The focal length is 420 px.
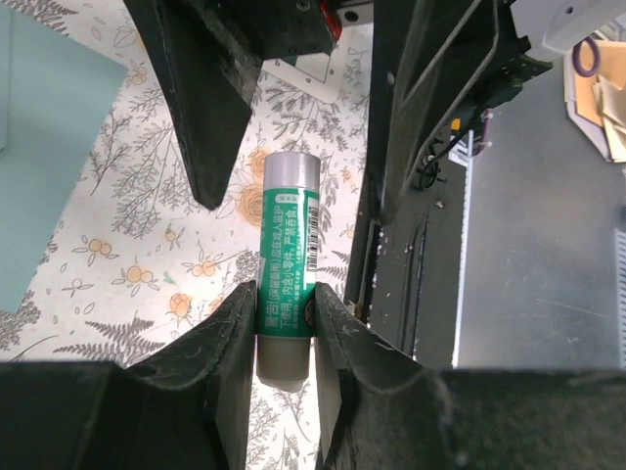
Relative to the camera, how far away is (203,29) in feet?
0.524

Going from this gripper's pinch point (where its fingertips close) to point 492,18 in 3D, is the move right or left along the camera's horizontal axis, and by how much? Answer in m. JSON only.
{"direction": "right", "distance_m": 0.071}

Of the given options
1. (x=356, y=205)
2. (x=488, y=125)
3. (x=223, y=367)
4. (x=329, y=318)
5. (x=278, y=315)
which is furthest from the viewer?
(x=488, y=125)

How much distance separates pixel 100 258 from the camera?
31.6cm

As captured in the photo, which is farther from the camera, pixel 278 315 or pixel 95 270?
pixel 95 270

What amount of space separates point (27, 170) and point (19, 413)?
0.339 m

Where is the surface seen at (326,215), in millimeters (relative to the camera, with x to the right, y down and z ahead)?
(13, -19, 431)

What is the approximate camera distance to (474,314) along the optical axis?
50.7cm

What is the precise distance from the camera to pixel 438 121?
0.149m

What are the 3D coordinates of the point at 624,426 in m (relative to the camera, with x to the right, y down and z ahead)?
(0.023, 0.014, 0.032)

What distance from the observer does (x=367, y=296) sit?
441 mm

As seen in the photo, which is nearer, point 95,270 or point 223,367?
point 223,367

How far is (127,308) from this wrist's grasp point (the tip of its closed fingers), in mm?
221

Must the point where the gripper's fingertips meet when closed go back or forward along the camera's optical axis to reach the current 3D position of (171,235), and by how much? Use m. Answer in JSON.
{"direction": "forward", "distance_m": 0.199}

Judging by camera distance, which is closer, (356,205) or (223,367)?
(223,367)

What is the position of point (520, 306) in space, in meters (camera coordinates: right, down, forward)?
(0.266, 0.093, 0.552)

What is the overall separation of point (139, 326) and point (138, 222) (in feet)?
0.274

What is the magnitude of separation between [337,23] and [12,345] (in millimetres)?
292

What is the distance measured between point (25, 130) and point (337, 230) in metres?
0.285

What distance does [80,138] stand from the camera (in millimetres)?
326

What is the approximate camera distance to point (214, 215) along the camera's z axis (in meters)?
0.371

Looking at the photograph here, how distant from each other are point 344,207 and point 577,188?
448mm

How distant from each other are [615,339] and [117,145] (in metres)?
0.724

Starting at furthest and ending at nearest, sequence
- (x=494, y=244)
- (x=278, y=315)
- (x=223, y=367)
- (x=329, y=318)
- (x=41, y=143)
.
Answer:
1. (x=494, y=244)
2. (x=41, y=143)
3. (x=278, y=315)
4. (x=329, y=318)
5. (x=223, y=367)

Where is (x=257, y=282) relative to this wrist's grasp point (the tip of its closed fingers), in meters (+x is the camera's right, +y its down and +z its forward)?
(-0.008, -0.005, -0.011)

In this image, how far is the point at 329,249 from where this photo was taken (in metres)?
0.425

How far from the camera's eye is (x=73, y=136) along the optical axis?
0.324 metres
